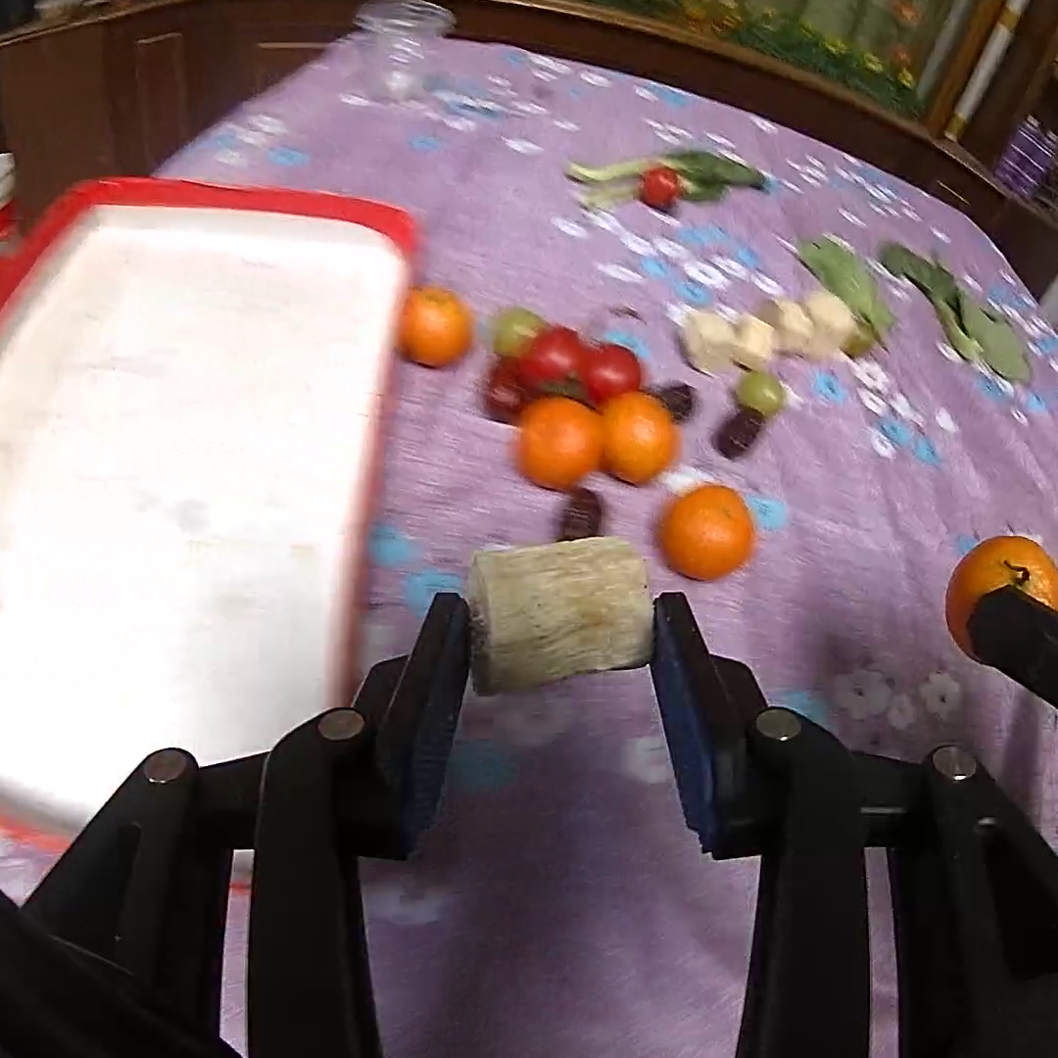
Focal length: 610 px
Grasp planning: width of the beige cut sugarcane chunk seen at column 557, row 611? 3.5 cm
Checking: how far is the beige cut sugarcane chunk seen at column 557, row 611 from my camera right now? 11.3 cm
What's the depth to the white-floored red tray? 16.6 cm
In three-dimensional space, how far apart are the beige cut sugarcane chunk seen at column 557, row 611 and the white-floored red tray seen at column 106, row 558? 16.7 cm
